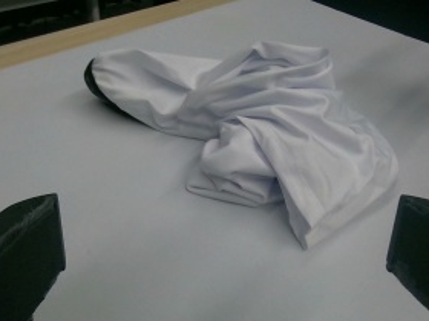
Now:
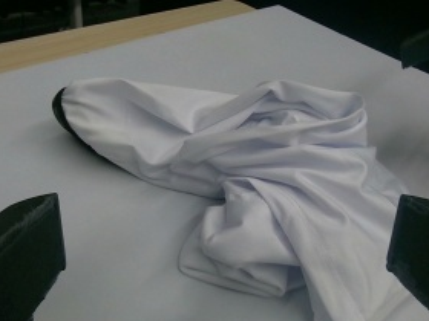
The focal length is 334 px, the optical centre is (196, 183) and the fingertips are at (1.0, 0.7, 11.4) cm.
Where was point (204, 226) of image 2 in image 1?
[203, 153]
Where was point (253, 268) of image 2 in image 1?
[241, 179]
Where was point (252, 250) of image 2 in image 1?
[238, 162]
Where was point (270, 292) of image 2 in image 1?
[256, 201]
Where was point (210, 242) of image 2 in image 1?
[206, 159]
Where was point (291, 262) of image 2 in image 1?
[269, 172]
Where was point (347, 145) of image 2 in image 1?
[315, 87]
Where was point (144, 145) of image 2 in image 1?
[157, 101]
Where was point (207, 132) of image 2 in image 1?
[205, 86]
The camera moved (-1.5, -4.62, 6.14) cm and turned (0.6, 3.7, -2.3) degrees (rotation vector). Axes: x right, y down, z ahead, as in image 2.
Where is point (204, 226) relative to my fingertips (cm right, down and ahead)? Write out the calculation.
Match in image 1: (203, 153)
Lens distortion: small
Corrected for the turn = (203, 153) rotated by (-0.6, -3.7, 2.3) degrees = (183, 156)
Parallax in y = 156 - 226 = -70 px
Pixels from centre = 156 - 183 = -27 px
Depth = (focal length × move down - pixels from centre × move ahead) / parallax = (334 × (-4.62) - (-27) × 6.14) / (-70) = (-1543.08 - (-165.78)) / (-70) = -1377.3 / (-70) = 19.7 cm
Right of the camera = (x - centre x) × depth / focal length = (204 - 196) × 19.7 / 334 = 0.5 cm
Down from the camera = (y - centre y) × depth / focal length = (226 - 183) × 19.7 / 334 = 2.5 cm
Offset = (right, down, depth) - fingertips = (0.5, 2.5, 19.7) - (1.0, 0.7, 11.4) = (-0.5, 1.8, 8.3) cm
Would the fingertips close on that exact spot? no
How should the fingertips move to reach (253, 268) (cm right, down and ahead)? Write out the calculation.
Match in image 1: (241, 179)
Lens distortion: small
Corrected for the turn = (241, 179) rotated by (-0.6, -3.7, 2.3) degrees = (219, 184)
Parallax in y = 184 - 268 = -84 px
Pixels from centre = 184 - 183 = 1 px
Depth = (focal length × move down - pixels from centre × move ahead) / parallax = (334 × (-4.62) - 1 × 6.14) / (-84) = (-1543.08 - 6.14) / (-84) = -1549.22 / (-84) = 18.4 cm
Right of the camera = (x - centre x) × depth / focal length = (253 - 196) × 18.4 / 334 = 3.1 cm
Down from the camera = (y - centre y) × depth / focal length = (268 - 183) × 18.4 / 334 = 4.7 cm
Offset = (right, down, depth) - fingertips = (3.1, 4.7, 18.4) - (1.0, 0.7, 11.4) = (2.1, 4.0, 7.0) cm
Would the fingertips close on that exact spot? no
